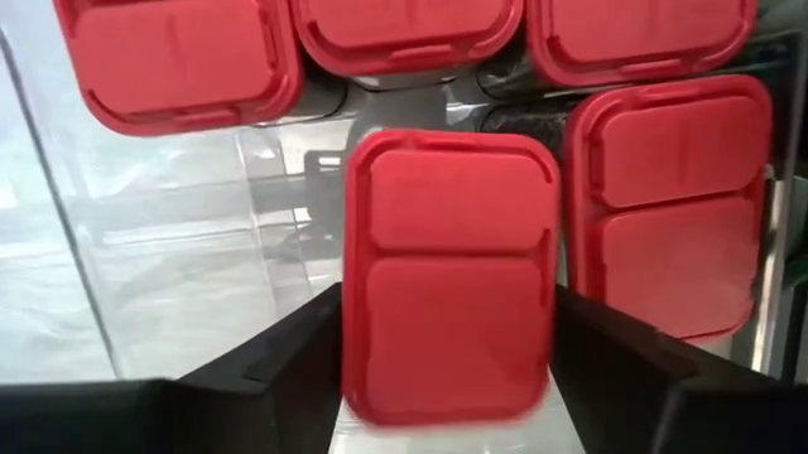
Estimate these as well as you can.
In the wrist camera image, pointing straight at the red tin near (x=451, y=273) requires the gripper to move up.
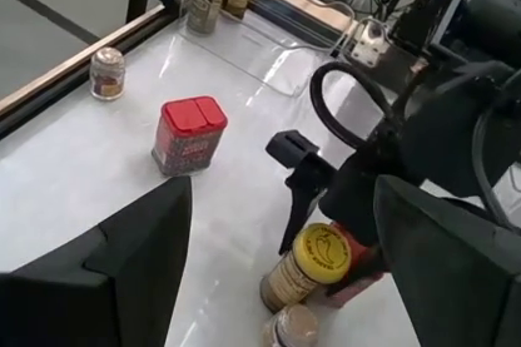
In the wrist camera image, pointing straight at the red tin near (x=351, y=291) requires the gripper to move down.
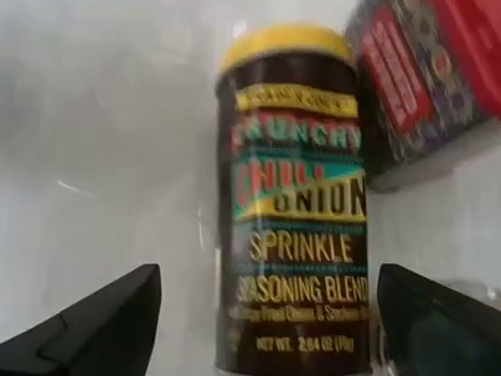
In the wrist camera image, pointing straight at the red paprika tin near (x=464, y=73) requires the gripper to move up.
